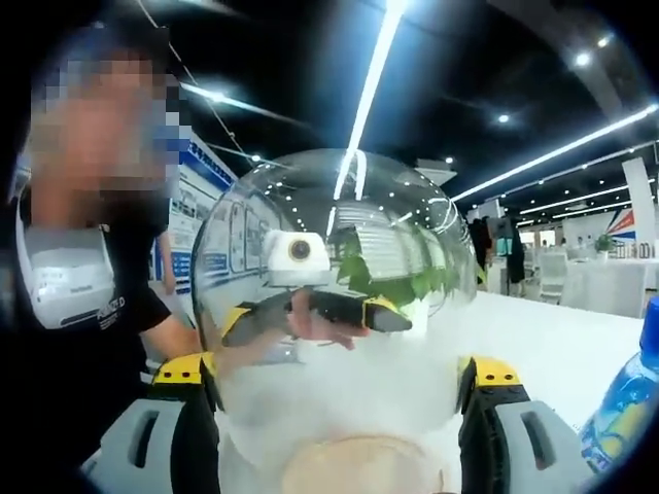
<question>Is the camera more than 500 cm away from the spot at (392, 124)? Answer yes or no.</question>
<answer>no</answer>
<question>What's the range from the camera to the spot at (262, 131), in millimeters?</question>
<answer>2697 mm</answer>
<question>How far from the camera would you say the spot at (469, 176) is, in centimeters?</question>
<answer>361.6 cm</answer>
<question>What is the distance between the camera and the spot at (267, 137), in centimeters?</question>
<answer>286.1 cm</answer>
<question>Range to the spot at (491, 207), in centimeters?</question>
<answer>374.7 cm</answer>
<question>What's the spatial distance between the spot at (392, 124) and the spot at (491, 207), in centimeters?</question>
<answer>285.2 cm</answer>
